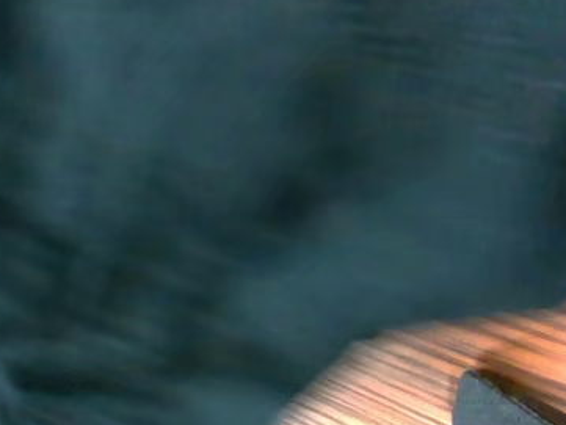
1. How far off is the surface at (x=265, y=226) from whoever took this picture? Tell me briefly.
It's 10.8 cm away.
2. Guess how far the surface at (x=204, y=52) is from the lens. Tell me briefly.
Roughly 10.2 cm from the viewpoint.
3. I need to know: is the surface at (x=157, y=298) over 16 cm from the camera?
No.
